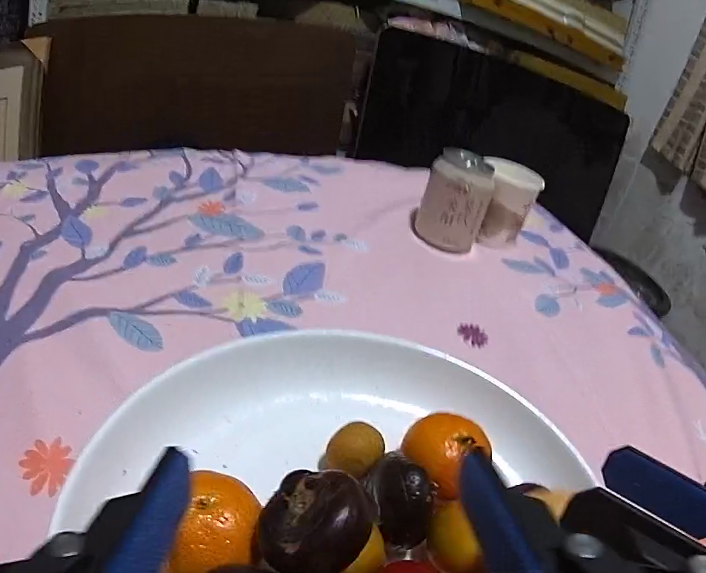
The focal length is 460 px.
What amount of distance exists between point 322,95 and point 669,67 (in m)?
1.290

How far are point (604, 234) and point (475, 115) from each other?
0.791 metres

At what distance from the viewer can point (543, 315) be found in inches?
15.53

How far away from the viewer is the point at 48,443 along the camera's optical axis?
0.180 meters

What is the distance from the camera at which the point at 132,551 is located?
0.216 feet

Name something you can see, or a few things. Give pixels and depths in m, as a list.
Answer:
- dark purple fruit [314, 524]: 0.128 m
- white plate [301, 386]: 0.235 m

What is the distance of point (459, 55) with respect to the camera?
1.146 meters

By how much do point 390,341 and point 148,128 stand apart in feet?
3.581

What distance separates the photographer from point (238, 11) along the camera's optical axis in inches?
41.49

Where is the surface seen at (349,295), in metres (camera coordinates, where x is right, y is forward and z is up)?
(-0.003, 0.348, -0.007)

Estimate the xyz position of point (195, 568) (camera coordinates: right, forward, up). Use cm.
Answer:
(-5.3, 12.8, -9.6)

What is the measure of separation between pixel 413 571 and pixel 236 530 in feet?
0.205

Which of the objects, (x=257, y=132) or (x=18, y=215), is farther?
(x=257, y=132)

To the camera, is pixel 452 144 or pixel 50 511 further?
pixel 452 144

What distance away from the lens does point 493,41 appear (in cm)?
129.9

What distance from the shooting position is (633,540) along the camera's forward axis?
8.7 centimetres

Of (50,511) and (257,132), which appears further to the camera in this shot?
(257,132)

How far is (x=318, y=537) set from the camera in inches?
4.93
